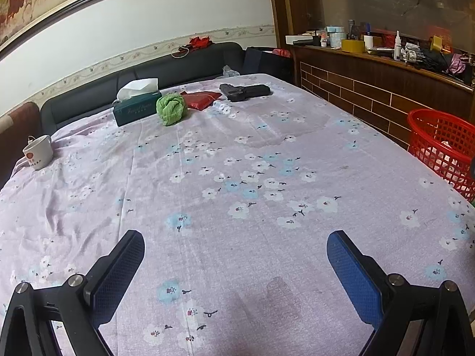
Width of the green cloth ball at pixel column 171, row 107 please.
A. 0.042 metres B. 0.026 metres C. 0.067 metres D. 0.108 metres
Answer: C
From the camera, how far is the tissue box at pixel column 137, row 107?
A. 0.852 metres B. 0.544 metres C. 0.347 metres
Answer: B
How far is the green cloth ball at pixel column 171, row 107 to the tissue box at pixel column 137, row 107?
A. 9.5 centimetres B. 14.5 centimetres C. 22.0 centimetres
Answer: B
